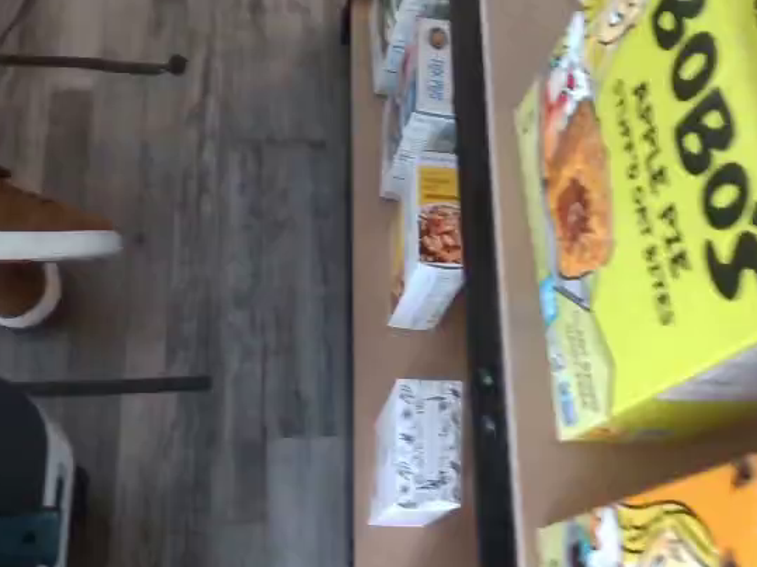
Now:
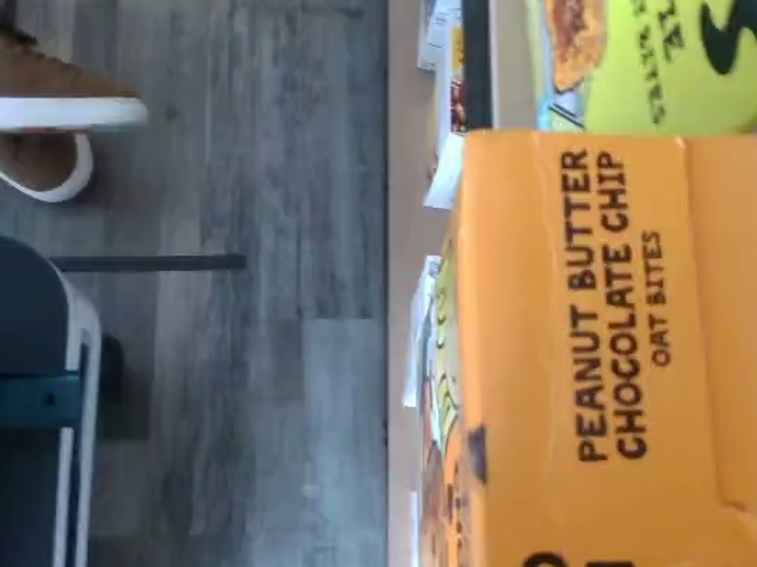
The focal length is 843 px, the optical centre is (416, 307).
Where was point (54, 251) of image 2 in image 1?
[18, 378]
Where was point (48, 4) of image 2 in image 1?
[18, 134]
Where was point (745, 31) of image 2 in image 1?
[748, 271]
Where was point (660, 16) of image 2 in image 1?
[667, 240]
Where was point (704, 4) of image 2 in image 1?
[709, 241]
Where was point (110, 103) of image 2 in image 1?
[87, 235]
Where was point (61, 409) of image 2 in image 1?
[40, 546]
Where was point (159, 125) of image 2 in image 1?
[130, 253]
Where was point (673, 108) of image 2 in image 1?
[681, 315]
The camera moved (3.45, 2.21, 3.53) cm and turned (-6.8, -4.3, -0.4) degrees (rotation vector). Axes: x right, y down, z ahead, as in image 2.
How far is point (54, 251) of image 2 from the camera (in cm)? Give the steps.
Match in image 1: (18, 378)
Lens distortion: small
Without the rotation = (18, 378) rotated by (6.8, 4.3, 0.4) degrees = (94, 275)
Disparity in x = 94 - 54 = 40 px
Pixels from centre = 94 - 416 = -322 px
Depth = (focal length * move right - pixels from centre * move ahead) / disparity = (843 * 3.45 - (-322) * 3.53) / 40 = (2908.35 - (-1136.66)) / 40 = 4045.01 / 40 = 101.1 cm
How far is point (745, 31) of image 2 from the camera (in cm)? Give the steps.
Match in image 1: (748, 271)
Lens distortion: small
Without the rotation = (748, 271) rotated by (6.8, 4.3, 0.4) degrees = (829, 169)
Disparity in y = 169 - 31 = 138 px
Pixels from centre = 169 - 307 = -138 px
Depth = (focal length * move down - pixels from centre * move ahead) / disparity = (843 * 2.21 - (-138) * 3.53) / 138 = (1863.03 - (-487.14)) / 138 = 2350.17 / 138 = 17.0 cm
